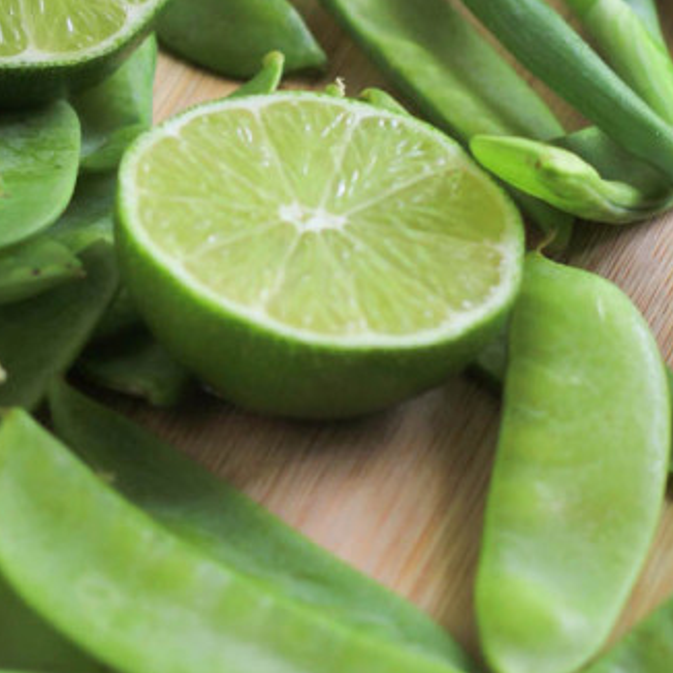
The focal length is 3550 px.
The nearer to the camera, of the point at (236,15) and the point at (550,541), is the point at (550,541).
From where the picture was taken, the lime half seen at (316,250) is about 45.5 centimetres away.
In camera coordinates, the point at (316,172) has a depth of 46.5 centimetres.
From the viewpoint of this photo, the point at (58,3) is 48.5 centimetres away.
